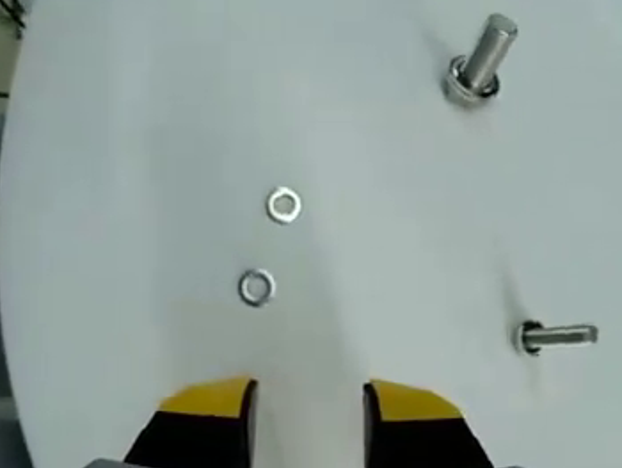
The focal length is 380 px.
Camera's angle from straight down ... 15 degrees
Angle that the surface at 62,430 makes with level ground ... 0 degrees
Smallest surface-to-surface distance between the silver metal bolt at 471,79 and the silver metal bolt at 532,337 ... 13 cm
